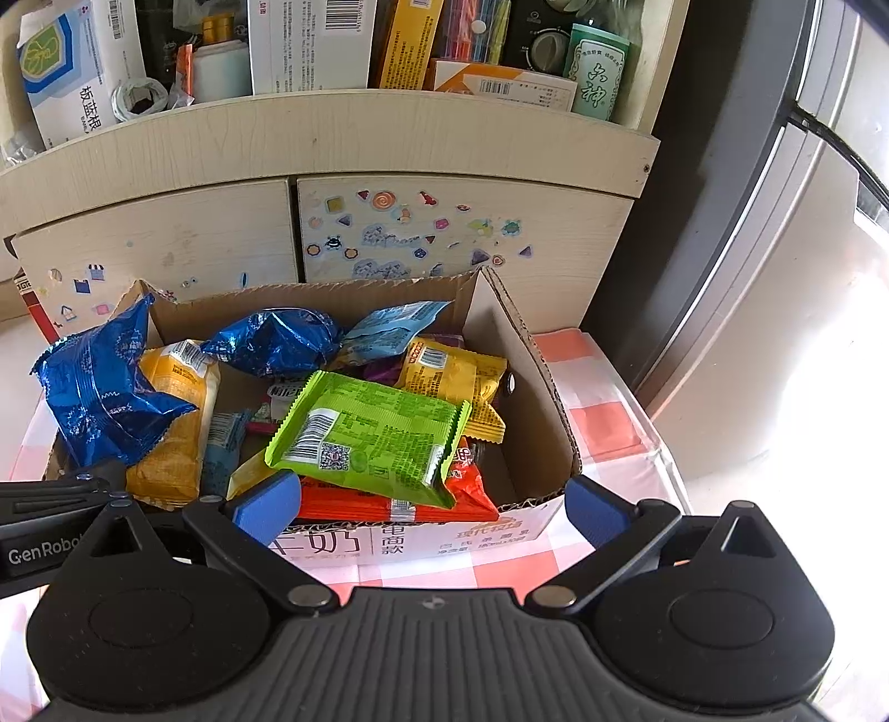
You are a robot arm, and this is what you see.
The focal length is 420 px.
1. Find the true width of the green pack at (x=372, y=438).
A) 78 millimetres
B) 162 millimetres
A
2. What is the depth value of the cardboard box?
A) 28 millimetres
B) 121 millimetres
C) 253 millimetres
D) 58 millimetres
C
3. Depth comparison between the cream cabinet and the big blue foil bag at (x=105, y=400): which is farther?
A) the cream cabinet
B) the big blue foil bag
A
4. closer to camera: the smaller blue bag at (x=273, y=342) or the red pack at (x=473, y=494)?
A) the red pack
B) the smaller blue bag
A
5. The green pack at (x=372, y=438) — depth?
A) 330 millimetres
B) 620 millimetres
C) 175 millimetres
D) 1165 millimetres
C
